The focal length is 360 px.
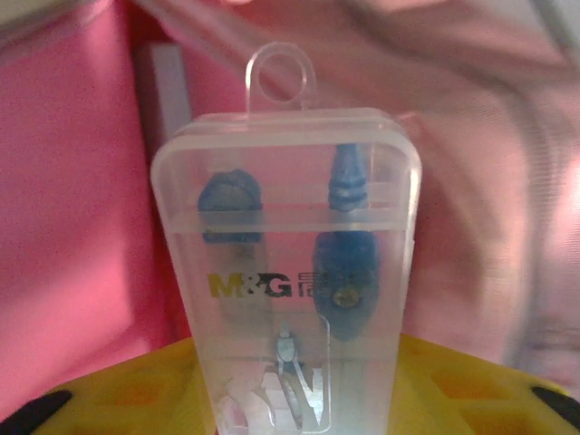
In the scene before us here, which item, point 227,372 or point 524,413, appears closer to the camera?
point 524,413

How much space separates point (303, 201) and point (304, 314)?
0.93 inches

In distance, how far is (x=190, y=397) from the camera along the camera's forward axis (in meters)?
0.070

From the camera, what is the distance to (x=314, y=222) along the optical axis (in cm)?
6.7

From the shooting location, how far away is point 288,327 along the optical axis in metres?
0.075

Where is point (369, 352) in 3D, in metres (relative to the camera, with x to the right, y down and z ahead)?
(0.017, 0.028, 0.075)

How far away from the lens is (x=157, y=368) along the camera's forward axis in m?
0.073

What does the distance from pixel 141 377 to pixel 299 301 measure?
0.035 m

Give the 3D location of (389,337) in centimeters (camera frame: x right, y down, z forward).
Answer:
(2.1, 2.4, 7.5)

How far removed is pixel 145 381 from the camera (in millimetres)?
71

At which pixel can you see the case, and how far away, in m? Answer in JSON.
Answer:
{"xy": [285, 263], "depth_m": 0.070}

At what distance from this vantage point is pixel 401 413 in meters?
0.074

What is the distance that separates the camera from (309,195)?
0.066 m

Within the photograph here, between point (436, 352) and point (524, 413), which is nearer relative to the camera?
point (524, 413)

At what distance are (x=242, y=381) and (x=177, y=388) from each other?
17 mm

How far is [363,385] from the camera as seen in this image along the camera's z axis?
78 mm
